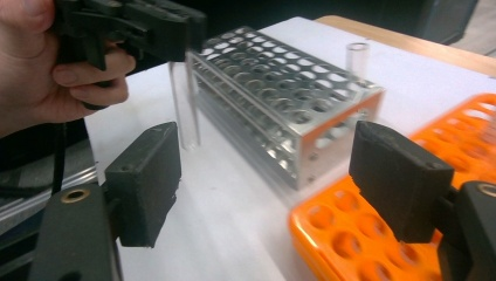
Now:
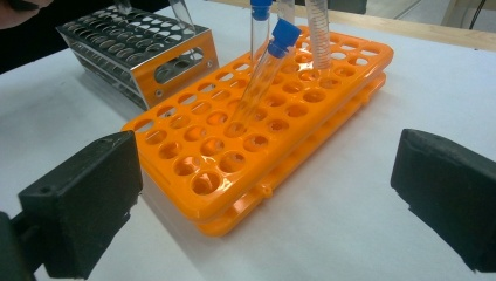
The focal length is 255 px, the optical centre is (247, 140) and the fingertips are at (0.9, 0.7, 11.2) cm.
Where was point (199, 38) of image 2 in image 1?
[370, 98]
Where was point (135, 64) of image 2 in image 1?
[296, 123]
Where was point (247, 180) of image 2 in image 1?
out of view
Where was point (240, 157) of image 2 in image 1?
out of view
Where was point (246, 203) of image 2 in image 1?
out of view
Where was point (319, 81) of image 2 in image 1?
out of view
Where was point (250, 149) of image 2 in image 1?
out of view
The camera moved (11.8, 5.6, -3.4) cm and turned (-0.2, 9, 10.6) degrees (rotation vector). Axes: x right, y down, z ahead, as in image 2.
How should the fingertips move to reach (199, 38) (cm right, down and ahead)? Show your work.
In image 1: (370, 98)
Lens distortion: small
With the camera's turn undone = (370, 98) rotated by (0.2, -9, -10.6) degrees = (315, 82)
Shift in x = 315 - 199 = 116 px
Pixels from centre = 315 - 247 = 68 px
Depth = (focal length * move right - pixels from centre * move ahead) / shift = (255 * 11.8 - 68 * (-3.4)) / 116 = (3009 - (-231.2)) / 116 = 3240.2 / 116 = 27.9 cm
Right of the camera = (x - centre x) * depth / focal length = (199 - 247) * 27.9 / 255 = -5.3 cm
Down from the camera = (y - centre y) * depth / focal length = (38 - 140) * 27.9 / 255 = -11.2 cm
From the fingertips = (right, down, depth) - fingertips = (-5.3, -11.2, 27.9) - (0.9, 0.7, 11.2) = (-6.2, -11.9, 16.7) cm
Between the fingers? no
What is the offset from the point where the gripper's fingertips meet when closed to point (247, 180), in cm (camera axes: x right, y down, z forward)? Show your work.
In image 1: out of view, so can't triangulate
Estimated depth ~ 16.4 cm
Right of the camera = (x - centre x) * depth / focal length = (247 - 247) * 16.4 / 255 = 0.0 cm
Down from the camera = (y - centre y) * depth / focal length = (180 - 140) * 16.4 / 255 = 2.6 cm
From the fingertips = (right, down, depth) - fingertips = (0.0, 2.6, 16.4) - (0.9, 0.7, 11.2) = (-0.9, 1.9, 5.2) cm
Between the fingers? no
